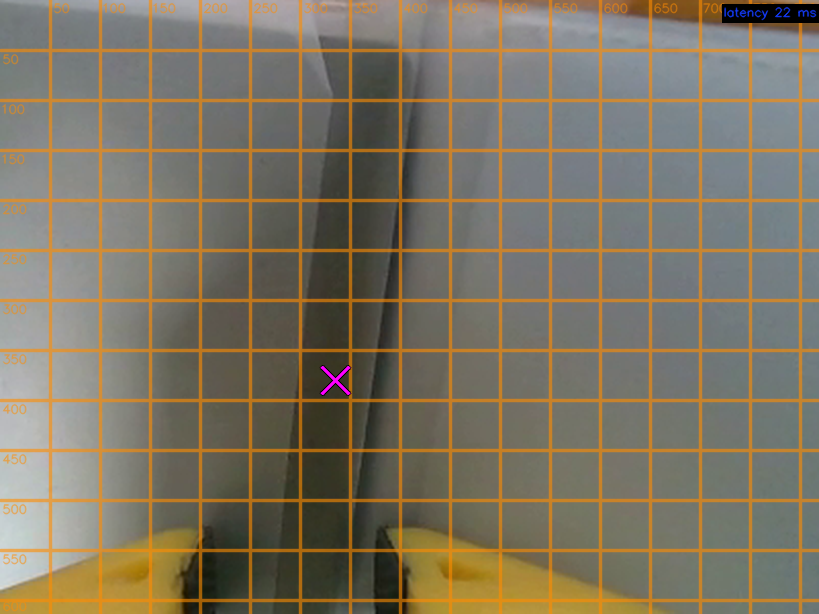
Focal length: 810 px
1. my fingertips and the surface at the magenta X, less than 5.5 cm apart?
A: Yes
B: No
A: Yes
